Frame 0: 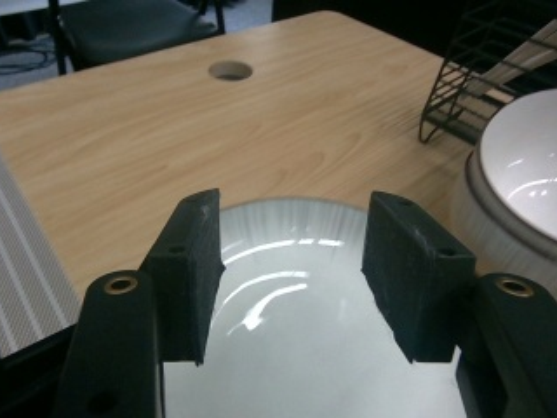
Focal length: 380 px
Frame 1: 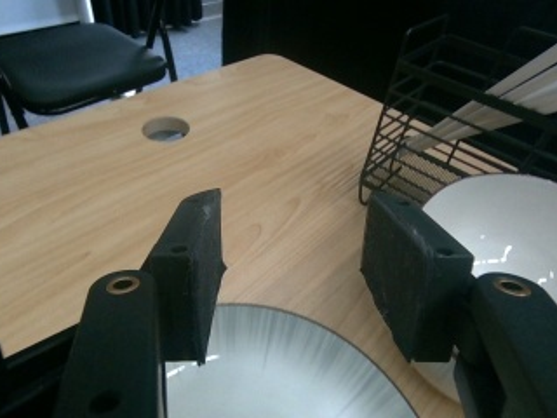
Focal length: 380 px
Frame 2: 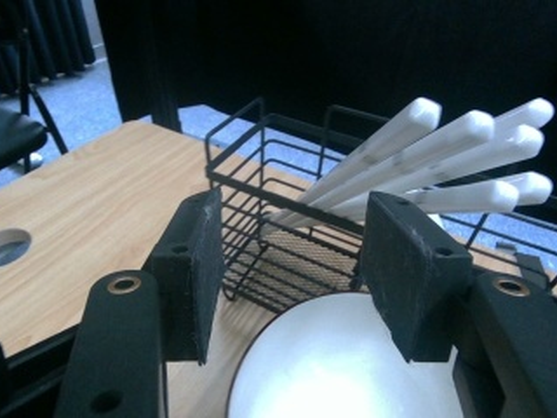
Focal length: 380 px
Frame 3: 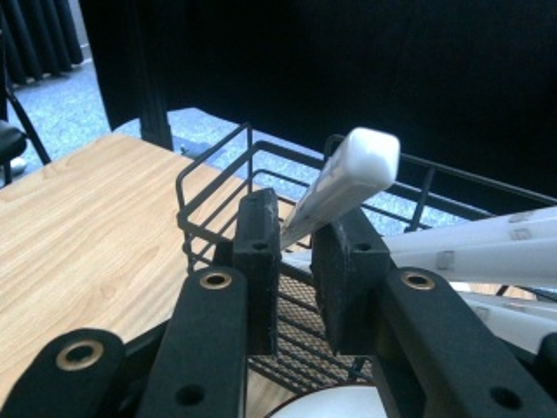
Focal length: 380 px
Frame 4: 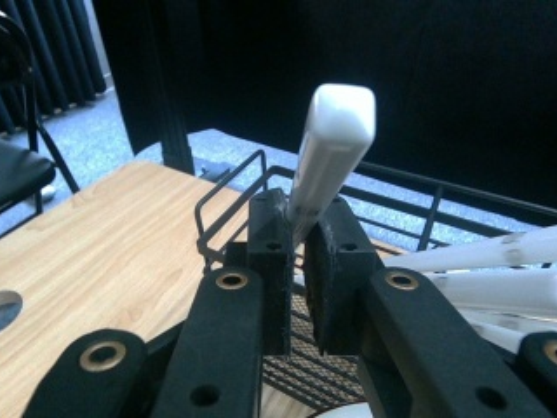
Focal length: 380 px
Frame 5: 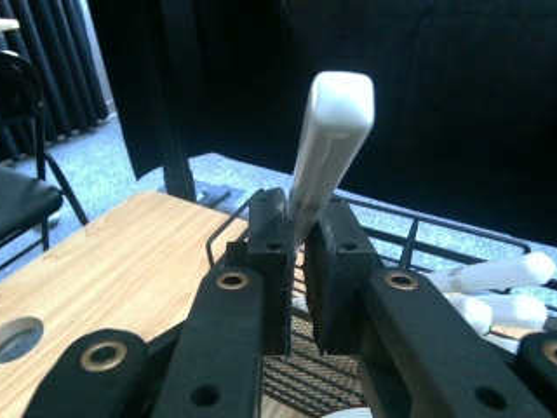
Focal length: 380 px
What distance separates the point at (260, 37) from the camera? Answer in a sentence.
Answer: The estimated depth of the point at (260, 37) from the camera is 47.3 inches.
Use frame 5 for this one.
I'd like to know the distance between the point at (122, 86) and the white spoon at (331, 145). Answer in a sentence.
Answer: The straight-line distance between the point at (122, 86) and the white spoon at (331, 145) is 52.4 inches.
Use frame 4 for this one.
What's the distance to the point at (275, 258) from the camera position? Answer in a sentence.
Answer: The range from the camera to the point at (275, 258) is 3.1 inches.
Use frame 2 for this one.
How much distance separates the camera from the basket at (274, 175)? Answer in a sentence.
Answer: In camera coordinates, the basket at (274, 175) has a depth of 17.3 inches.
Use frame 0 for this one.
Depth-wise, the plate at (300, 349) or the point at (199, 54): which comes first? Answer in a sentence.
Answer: Between the point at (199, 54) and the plate at (300, 349), the nearer to the camera turns out to be the plate at (300, 349).
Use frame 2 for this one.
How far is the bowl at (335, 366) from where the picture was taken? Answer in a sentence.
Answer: The camera sees the bowl at (335, 366) at a depth of 7.5 inches.
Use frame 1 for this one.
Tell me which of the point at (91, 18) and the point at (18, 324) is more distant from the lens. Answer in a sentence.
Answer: Between the point at (91, 18) and the point at (18, 324), the one lying at greater depth is the point at (91, 18).
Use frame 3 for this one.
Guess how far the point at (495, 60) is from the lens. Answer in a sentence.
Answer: From the look of it, the point at (495, 60) is 35.5 inches from the camera.
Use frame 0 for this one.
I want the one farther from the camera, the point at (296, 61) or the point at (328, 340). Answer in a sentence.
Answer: Between the point at (296, 61) and the point at (328, 340), the object deeper in the scene is the point at (296, 61).
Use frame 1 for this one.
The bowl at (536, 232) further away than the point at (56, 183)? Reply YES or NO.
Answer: NO
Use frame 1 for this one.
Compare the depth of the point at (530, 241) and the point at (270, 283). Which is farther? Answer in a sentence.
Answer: Between the point at (270, 283) and the point at (530, 241), the one that lies farther from the camera is the point at (270, 283).
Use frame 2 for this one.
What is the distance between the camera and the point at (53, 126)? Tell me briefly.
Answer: The point at (53, 126) sits 36.0 inches from the camera.
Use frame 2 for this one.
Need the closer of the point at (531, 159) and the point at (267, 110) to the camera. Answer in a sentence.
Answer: Of the point at (531, 159) and the point at (267, 110), the lower depth value goes to the point at (531, 159).
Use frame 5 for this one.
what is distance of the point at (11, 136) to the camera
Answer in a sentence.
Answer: Looking through the camera, the point at (11, 136) is about 70.8 inches away.
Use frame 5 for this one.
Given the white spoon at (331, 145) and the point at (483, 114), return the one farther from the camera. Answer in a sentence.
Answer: Checking the white spoon at (331, 145) against the point at (483, 114), the farther from the camera turns out to be the point at (483, 114).
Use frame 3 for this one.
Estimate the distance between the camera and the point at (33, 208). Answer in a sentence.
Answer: The picture puts the point at (33, 208) at a depth of 14.1 inches.
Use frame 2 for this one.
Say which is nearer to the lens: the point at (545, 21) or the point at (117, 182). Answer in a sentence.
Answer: Measured from the camera, the closer of the point at (545, 21) and the point at (117, 182) is the point at (117, 182).
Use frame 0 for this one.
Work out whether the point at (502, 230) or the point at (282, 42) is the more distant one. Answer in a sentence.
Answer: Checking the point at (502, 230) against the point at (282, 42), the farther from the camera turns out to be the point at (282, 42).
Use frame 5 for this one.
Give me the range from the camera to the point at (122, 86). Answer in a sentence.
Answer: Measured from the camera, the point at (122, 86) is 47.9 inches away.
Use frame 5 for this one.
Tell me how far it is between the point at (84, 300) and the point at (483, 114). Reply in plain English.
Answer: Straight-line distance, the point at (84, 300) to the point at (483, 114): 39.2 inches.
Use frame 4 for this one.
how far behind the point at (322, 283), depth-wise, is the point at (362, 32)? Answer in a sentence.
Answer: The point at (362, 32) sits deeper in the scene than the point at (322, 283), by 37.2 inches.
